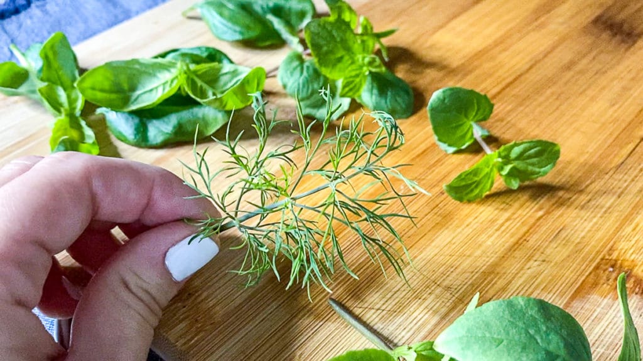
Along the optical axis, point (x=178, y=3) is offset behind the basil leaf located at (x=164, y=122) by 6cm.
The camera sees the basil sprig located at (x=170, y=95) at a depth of 32cm.
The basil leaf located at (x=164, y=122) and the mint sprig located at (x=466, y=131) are 10cm apart.
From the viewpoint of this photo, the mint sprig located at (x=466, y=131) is 31cm away.
